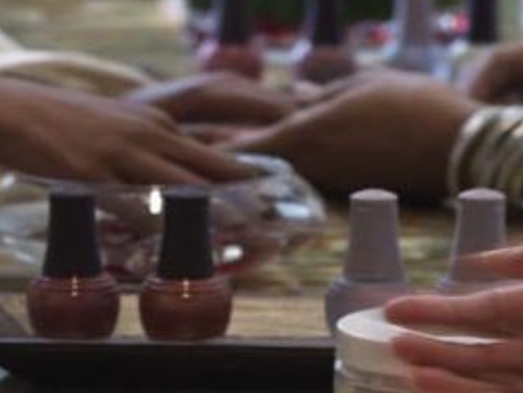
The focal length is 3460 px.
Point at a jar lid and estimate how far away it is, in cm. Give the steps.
Pixel: (379, 337)
Edges: (337, 341), (495, 337)
Size in pixels = sqrt((495 - 337)**2 + (341 - 337)**2) = 158 px
True size ~ 7.4 cm
Depth = focal length * true size / size in pixels = 3460 * 7.4 / 158 = 162.1 cm
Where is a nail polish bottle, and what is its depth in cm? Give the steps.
Pixel: (185, 275)
Edges: (185, 341), (187, 189)
Size in pixels = sqrt((187 - 185)**2 + (341 - 189)**2) = 152 px
True size ~ 7.6 cm
Depth = focal length * true size / size in pixels = 3460 * 7.6 / 152 = 173.0 cm
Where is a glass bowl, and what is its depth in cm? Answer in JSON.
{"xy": [135, 219], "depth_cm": 188.9}
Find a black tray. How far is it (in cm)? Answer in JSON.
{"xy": [153, 355], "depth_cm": 172.2}
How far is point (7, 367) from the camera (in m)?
1.731
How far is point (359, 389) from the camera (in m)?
1.629
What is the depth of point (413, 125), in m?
2.067
